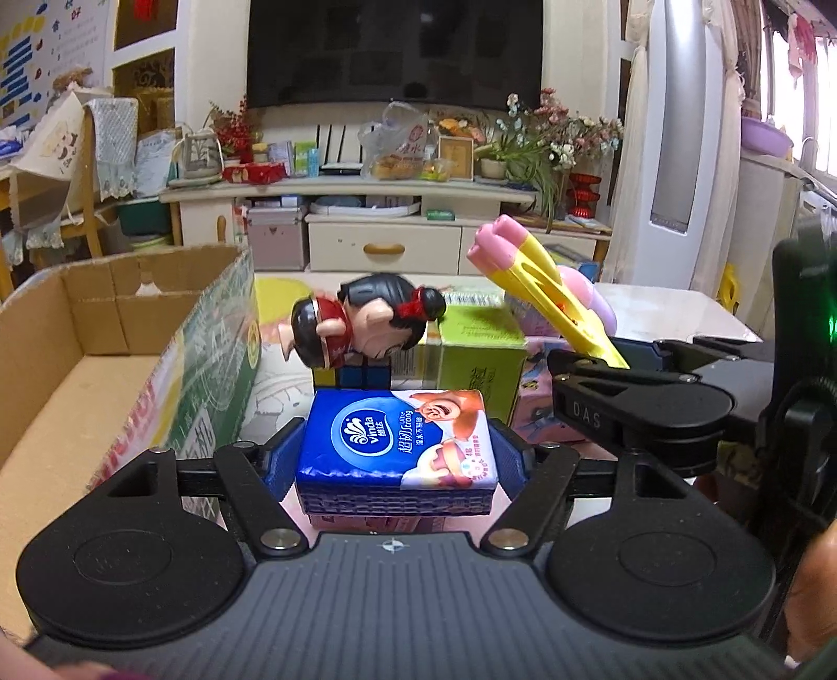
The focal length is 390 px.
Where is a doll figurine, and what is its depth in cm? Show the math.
Pixel: (379, 315)
Edge pixels: (282, 347), (441, 295)
Size in the image = sqrt((441 - 282)^2 + (347 - 295)^2) = 167 px
True size: about 8.8 cm
Distance from the camera = focal length * true size / size in the image = 390 * 8.8 / 167 = 20.6 cm
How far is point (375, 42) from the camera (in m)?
1.155
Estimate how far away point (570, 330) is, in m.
0.184
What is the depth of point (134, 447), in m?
0.103
